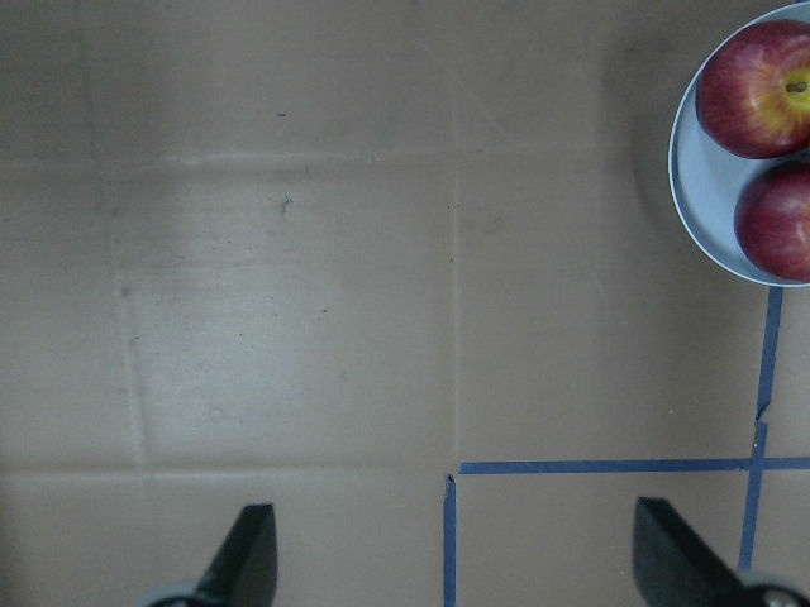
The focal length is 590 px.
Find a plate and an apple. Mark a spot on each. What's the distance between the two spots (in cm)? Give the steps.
Plate: at (710, 177), depth ≈ 39.9 cm
Apple: at (752, 101), depth ≈ 33.2 cm
Offset in the image plane ≈ 3.1 cm
Depth offset = 39.9 - 33.2 = 6.7 cm
Distance = √(offset in the image plane² + depth offset²) = √(3.1² + 6.7²) = 7.4 cm
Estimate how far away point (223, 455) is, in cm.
46.1
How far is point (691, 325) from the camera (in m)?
0.431
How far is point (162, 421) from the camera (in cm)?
45.6
